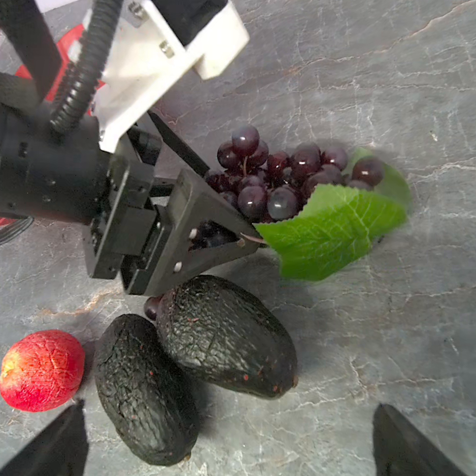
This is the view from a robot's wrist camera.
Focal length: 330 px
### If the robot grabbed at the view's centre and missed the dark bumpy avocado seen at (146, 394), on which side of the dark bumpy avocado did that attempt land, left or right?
right

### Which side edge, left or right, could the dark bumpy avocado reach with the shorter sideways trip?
left

